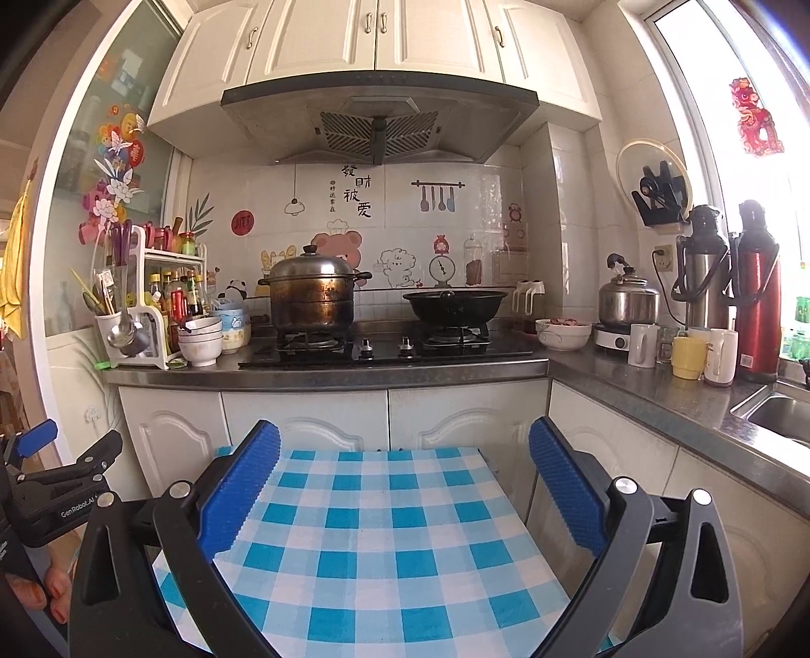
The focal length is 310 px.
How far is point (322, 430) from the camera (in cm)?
68.6
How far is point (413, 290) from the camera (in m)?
1.183
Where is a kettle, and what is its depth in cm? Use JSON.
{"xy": [628, 300], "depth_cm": 68.1}
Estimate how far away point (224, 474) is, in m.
0.075
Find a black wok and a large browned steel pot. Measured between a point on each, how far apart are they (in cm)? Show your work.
Black wok: pixel (434, 307), depth ≈ 85.1 cm
Large browned steel pot: pixel (310, 286), depth ≈ 78.8 cm
Gap in the image plane ≈ 33.3 cm
Depth gap = 85.1 - 78.8 = 6.3 cm
Straight-line distance = √(gap in the image plane² + depth gap²) = √(33.3² + 6.3²) = 33.9 cm
